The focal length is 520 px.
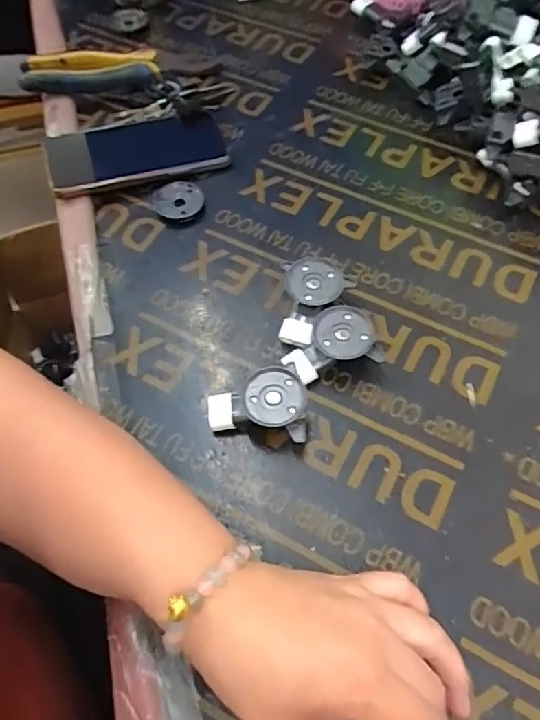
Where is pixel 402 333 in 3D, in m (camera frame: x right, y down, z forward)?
(0.101, -0.020, 0.402)

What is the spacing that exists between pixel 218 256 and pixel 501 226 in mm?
244

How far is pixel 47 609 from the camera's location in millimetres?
403

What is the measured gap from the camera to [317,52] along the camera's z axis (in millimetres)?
560

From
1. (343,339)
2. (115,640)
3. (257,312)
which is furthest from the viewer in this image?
(257,312)

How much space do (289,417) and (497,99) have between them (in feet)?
1.197

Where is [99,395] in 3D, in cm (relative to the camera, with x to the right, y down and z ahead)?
(-12.5, 2.6, 38.5)

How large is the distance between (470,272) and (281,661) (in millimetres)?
325

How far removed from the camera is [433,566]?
0.323 meters

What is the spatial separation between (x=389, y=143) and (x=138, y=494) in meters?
0.397

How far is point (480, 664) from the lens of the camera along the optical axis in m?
0.297

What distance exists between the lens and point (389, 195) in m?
0.473

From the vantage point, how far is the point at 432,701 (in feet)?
0.802

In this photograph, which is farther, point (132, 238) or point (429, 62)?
point (429, 62)

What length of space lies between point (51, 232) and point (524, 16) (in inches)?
22.94

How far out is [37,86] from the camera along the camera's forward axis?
1.769ft

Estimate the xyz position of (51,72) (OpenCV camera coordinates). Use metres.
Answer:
(-0.215, -0.284, 0.518)

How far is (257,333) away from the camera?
15.87 inches

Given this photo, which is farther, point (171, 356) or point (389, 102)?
point (389, 102)

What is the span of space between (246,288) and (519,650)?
303 mm

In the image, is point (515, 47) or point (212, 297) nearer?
point (212, 297)

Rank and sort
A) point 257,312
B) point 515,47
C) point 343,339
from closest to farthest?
1. point 343,339
2. point 257,312
3. point 515,47

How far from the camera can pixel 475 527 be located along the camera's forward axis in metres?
0.332
